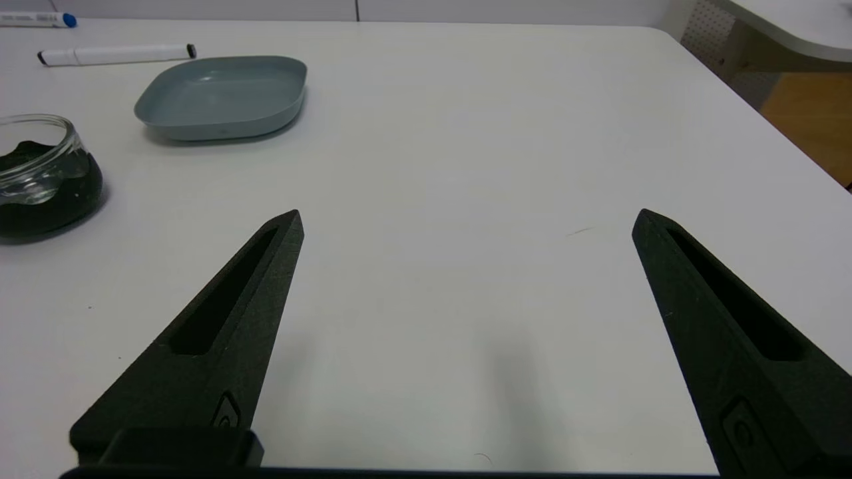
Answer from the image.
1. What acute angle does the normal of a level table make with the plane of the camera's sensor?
43°
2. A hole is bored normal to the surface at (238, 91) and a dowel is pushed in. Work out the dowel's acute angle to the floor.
83°
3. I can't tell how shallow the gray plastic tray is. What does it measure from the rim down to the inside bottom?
0.02m
